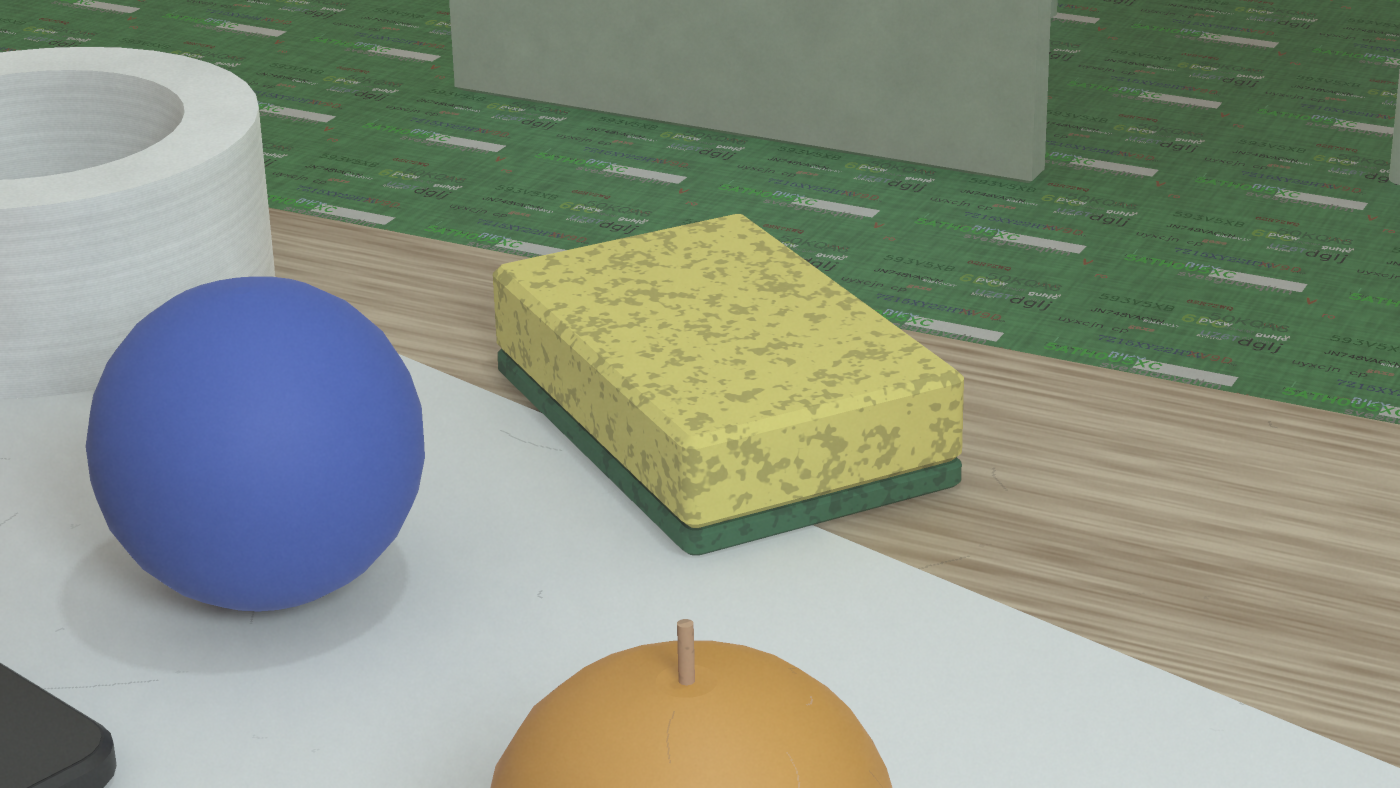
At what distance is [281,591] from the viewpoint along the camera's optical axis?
0.525 m

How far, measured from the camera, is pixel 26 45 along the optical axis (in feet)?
9.055

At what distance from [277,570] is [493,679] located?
0.152 ft

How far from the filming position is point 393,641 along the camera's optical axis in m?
0.537

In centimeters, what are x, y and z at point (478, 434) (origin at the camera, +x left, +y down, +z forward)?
(5.0, 0.9, 61.6)

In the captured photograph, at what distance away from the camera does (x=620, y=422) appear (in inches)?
22.86

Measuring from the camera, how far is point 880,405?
57.0 cm

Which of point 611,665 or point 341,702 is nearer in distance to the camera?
point 611,665

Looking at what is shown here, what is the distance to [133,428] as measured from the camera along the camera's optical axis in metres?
0.515

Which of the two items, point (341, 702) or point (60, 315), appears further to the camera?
point (60, 315)

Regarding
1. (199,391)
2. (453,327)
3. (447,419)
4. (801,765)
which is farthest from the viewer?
(453,327)

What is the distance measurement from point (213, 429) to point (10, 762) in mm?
71

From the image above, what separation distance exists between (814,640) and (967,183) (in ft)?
6.132

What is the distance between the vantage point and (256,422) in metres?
0.509

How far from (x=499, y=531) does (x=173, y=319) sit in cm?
9.0

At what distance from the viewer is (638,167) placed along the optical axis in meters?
2.426

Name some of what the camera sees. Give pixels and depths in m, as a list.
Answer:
- sponge (727,381): 0.576 m

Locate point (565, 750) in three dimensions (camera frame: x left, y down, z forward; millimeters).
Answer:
(20, 53, 404)
